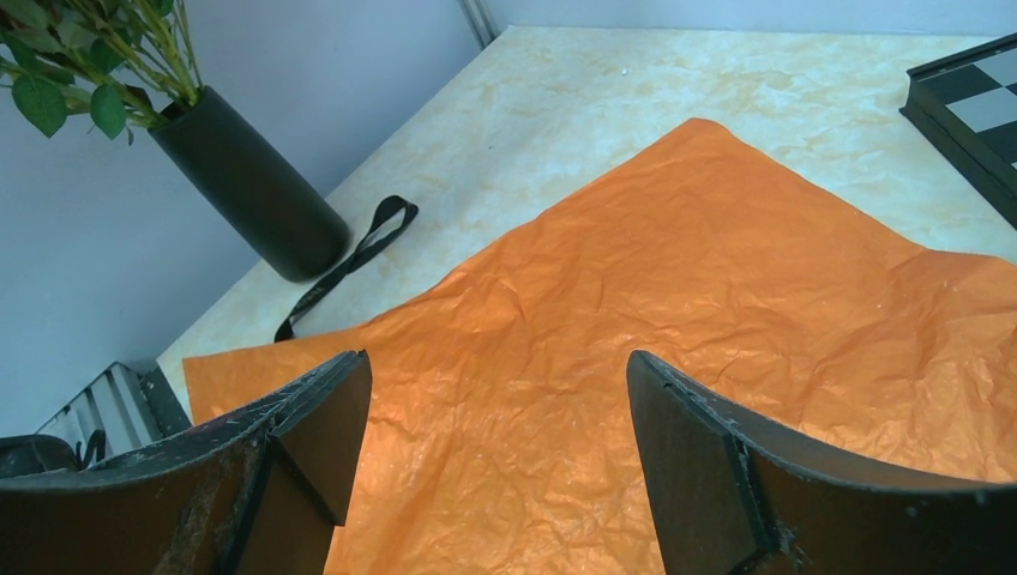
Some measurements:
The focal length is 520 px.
width of the black vase at (259, 192) ... 85 mm.
camera depth of the black vase at (259, 192) ... 526 mm.
the orange paper at (700, 262) depth estimate ... 413 mm.
